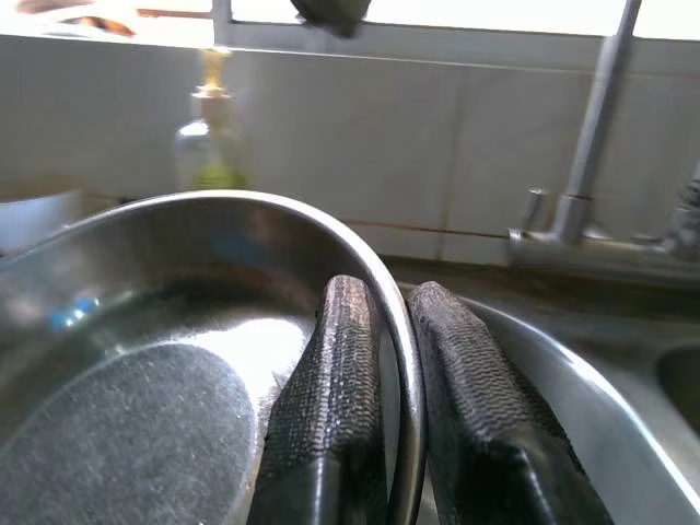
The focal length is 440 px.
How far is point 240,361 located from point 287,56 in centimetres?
33.6

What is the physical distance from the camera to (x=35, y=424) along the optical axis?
0.493 feet

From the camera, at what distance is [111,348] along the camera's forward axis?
0.556ft

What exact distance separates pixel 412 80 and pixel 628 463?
0.335m

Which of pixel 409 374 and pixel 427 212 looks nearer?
pixel 409 374

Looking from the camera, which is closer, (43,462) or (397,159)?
(43,462)

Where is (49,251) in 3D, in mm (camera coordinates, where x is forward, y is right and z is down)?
(167, -114, -2)

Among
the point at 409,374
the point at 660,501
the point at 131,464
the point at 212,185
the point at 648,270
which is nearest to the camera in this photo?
the point at 409,374

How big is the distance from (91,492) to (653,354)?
1.218 ft

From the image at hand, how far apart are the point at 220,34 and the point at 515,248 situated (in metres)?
0.391

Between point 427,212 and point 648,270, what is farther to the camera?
point 427,212

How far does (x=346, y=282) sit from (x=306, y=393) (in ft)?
0.113

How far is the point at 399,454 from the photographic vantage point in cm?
7.4

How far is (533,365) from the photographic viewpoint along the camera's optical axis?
35.1 cm

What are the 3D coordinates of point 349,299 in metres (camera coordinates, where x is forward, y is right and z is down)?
(0.087, 0.000, 0.008)

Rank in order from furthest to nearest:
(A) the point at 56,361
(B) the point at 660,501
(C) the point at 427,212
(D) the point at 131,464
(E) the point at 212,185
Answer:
(C) the point at 427,212 → (E) the point at 212,185 → (B) the point at 660,501 → (A) the point at 56,361 → (D) the point at 131,464

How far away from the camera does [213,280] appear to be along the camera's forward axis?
0.573 feet

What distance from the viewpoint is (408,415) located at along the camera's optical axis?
0.251ft

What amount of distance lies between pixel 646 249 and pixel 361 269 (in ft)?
0.997

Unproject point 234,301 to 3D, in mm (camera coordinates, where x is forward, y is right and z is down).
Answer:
(172, -45, 17)

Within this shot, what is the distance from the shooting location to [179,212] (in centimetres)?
17.1

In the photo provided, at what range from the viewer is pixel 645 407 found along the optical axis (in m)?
0.282

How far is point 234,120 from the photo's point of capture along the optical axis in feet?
1.300
